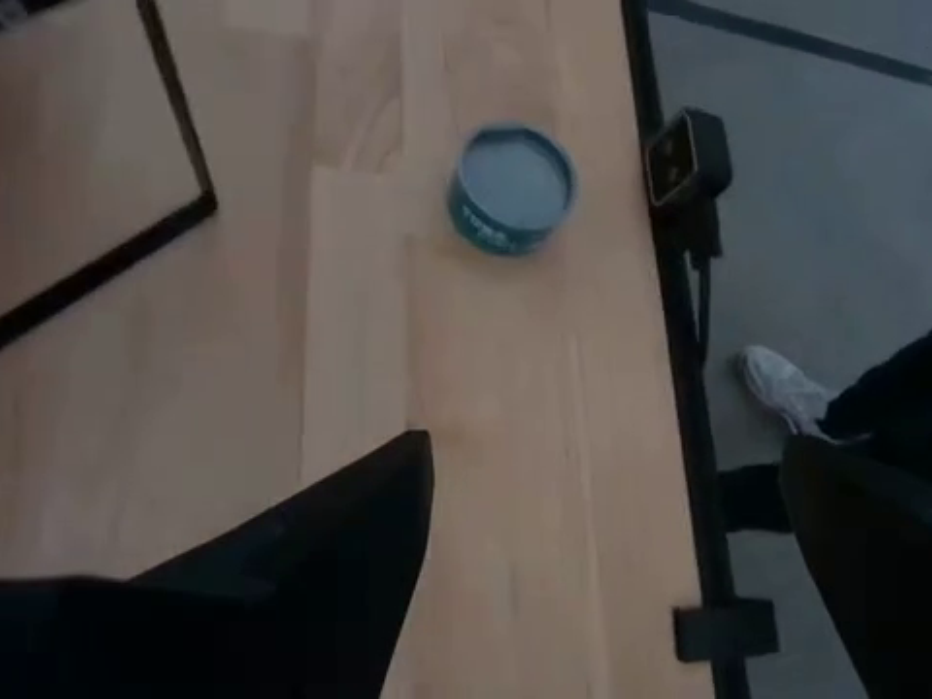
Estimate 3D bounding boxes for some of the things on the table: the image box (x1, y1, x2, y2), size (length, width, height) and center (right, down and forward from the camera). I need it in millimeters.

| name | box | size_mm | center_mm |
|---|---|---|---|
| teal round tin | [449, 124, 577, 256] | [66, 60, 29] | [23, -82, 340] |

